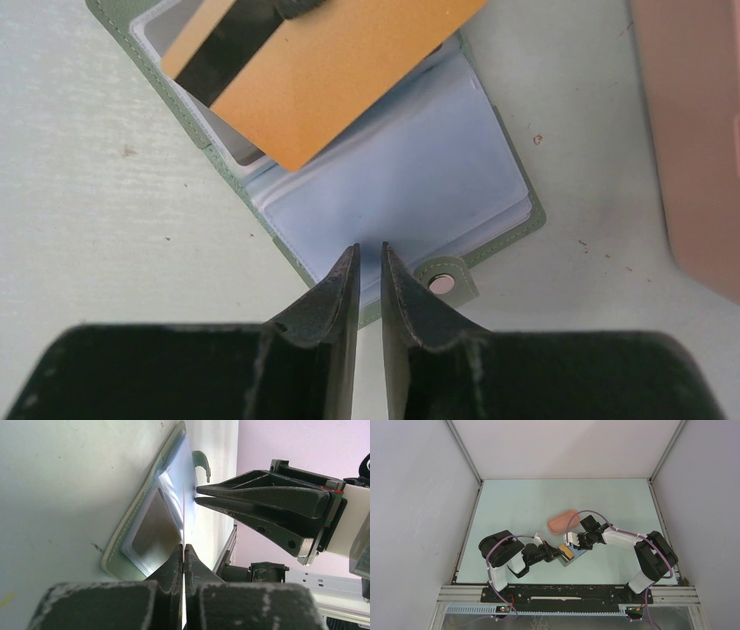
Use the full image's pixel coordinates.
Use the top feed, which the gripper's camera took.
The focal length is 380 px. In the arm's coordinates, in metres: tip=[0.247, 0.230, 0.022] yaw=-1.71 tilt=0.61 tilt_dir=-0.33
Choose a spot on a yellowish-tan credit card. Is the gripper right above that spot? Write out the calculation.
Yellowish-tan credit card: pixel (339, 70)
Going straight down, the gripper lands at: (365, 240)
Error right in the image ~ -0.011 m
Error up in the image ~ 0.067 m
Image right, in the arm's axes = (cos(yaw), sin(yaw)) = (cos(-1.71), sin(-1.71)) = (-0.139, -0.990)
Image up, in the arm's axes = (-sin(yaw), cos(yaw)) = (0.990, -0.139)
Move = error right * image right + error up * image up = -0.011 * (-0.139, -0.990) + 0.067 * (0.990, -0.139) = (0.068, 0.002) m
Target = tip + move = (0.247, 0.230) + (0.068, 0.002) = (0.315, 0.232) m
Length of the move = sqrt(0.068**2 + 0.002**2) = 0.068 m
Lined up (within 0.02 m)? 0.068 >= 0.02, so no
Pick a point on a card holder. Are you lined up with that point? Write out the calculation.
Card holder: pixel (410, 175)
Going straight down, the gripper lands at: (365, 240)
Error right in the image ~ 0.015 m
Error up in the image ~ 0.031 m
Image right, in the arm's axes = (cos(yaw), sin(yaw)) = (cos(-1.71), sin(-1.71)) = (-0.139, -0.990)
Image up, in the arm's axes = (-sin(yaw), cos(yaw)) = (0.990, -0.139)
Move = error right * image right + error up * image up = 0.015 * (-0.139, -0.990) + 0.031 * (0.990, -0.139) = (0.029, -0.019) m
Target = tip + move = (0.247, 0.230) + (0.029, -0.019) = (0.276, 0.211) m
Length of the move = sqrt(0.029**2 + (-0.019)**2) = 0.035 m
Lined up (within 0.02 m)? 0.035 >= 0.02, so no
